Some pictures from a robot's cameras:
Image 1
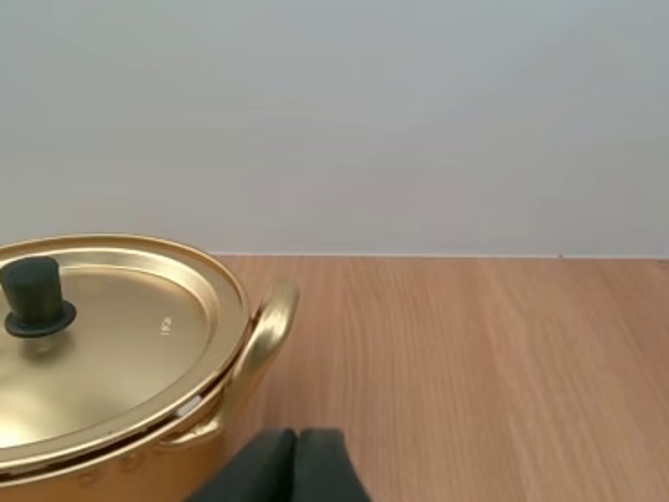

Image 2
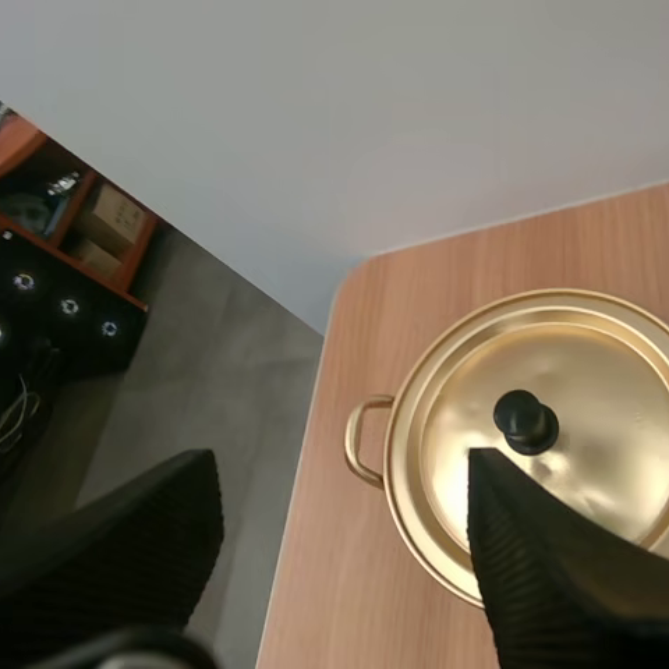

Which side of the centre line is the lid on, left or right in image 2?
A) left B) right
B)
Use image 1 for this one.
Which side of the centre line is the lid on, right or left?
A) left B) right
A)
